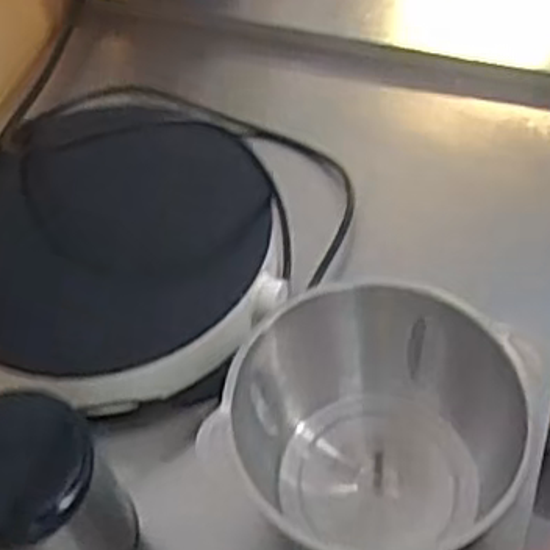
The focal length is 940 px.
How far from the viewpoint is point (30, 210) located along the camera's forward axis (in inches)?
28.51

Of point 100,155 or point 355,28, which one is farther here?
point 355,28

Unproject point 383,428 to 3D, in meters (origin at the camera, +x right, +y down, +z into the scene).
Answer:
(0.073, 0.103, 0.655)

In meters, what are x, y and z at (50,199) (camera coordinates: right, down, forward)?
(-0.171, -0.058, 0.708)

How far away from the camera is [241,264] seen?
29.24 inches

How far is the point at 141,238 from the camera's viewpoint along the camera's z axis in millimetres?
741

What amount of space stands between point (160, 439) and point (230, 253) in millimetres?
152

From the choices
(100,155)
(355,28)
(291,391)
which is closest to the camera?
(291,391)

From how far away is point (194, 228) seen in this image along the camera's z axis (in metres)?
0.725

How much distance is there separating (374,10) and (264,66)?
13.3 cm

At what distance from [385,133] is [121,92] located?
23.2 cm

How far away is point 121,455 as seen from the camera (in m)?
0.677

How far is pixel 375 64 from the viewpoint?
85.9 centimetres

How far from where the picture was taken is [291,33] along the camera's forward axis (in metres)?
0.891

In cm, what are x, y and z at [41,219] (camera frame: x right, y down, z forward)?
(-18.3, -4.3, 72.9)

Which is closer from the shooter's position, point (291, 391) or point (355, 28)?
point (291, 391)

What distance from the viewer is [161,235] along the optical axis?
0.735 m

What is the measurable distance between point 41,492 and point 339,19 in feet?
1.841

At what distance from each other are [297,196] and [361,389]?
19.1 cm

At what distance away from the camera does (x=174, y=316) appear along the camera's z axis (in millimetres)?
760

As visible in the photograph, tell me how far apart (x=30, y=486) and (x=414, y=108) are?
0.482 metres

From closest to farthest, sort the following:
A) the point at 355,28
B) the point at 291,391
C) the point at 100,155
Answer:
the point at 291,391 < the point at 100,155 < the point at 355,28
